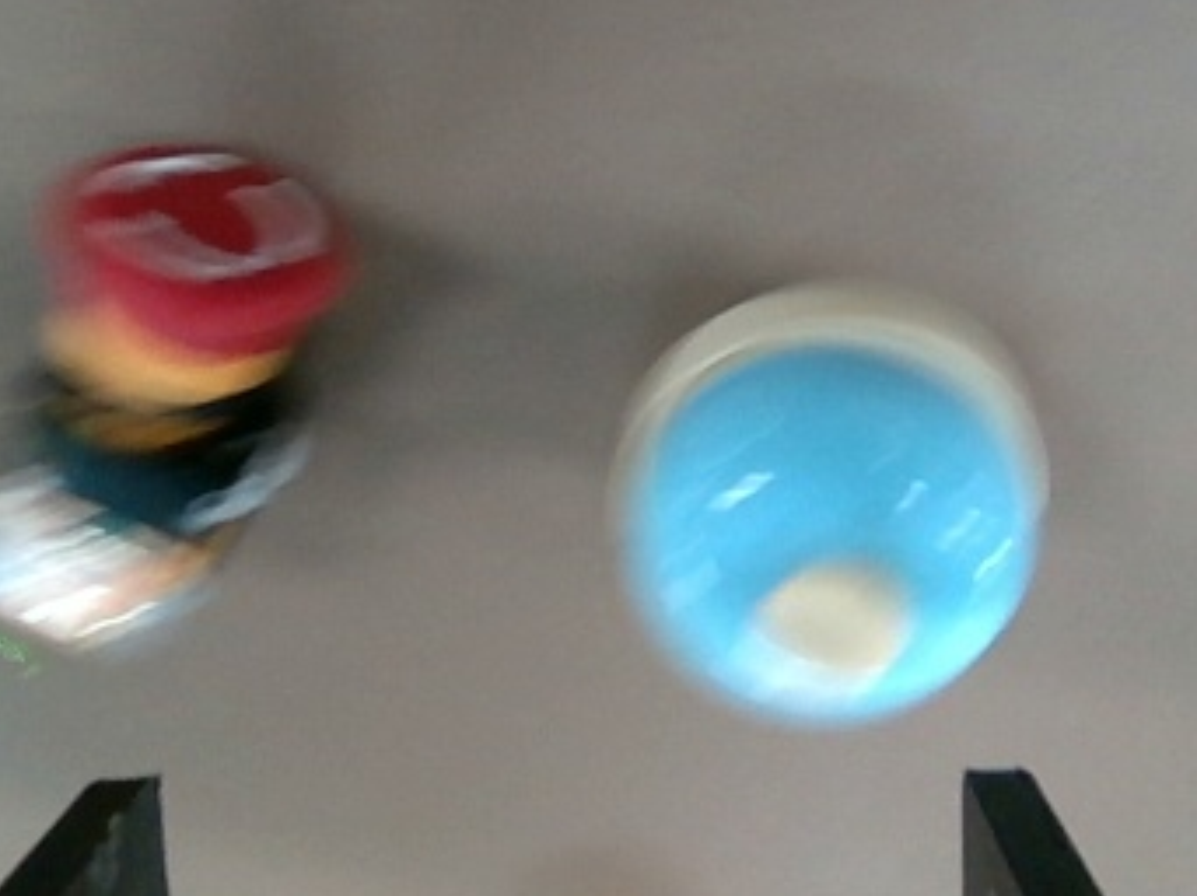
A grasp on the red button located at (204, 243) requires a jaw opening of about 40 millimetres.
